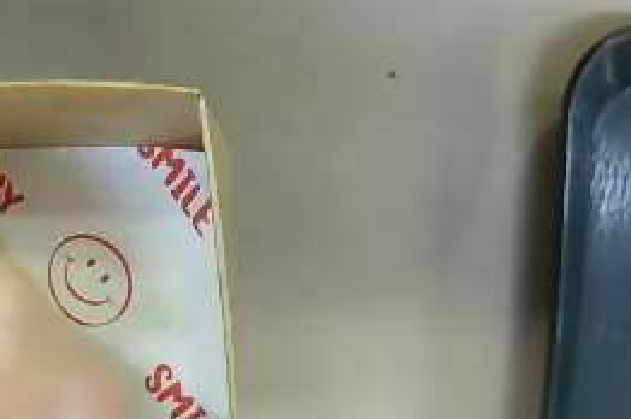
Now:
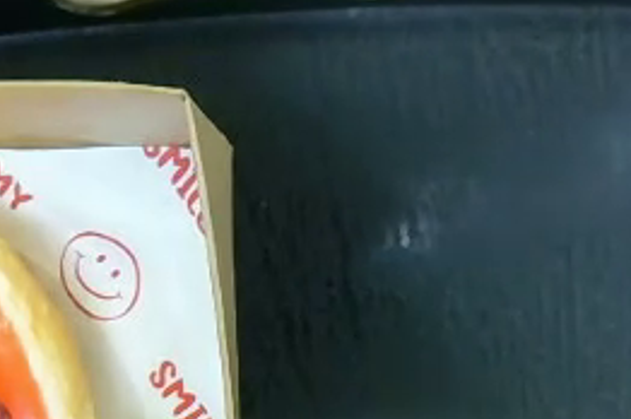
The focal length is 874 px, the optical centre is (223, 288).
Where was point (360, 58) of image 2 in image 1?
out of view
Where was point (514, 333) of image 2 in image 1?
out of view
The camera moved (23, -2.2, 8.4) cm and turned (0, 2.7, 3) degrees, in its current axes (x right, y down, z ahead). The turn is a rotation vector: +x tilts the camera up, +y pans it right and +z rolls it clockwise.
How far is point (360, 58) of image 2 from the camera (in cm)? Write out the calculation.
Same point in image 1: out of view, so can't triangulate
Depth ≈ 19.5 cm
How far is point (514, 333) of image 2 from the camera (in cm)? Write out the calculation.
Same point in image 1: out of view, so can't triangulate
Depth ≈ 21.0 cm
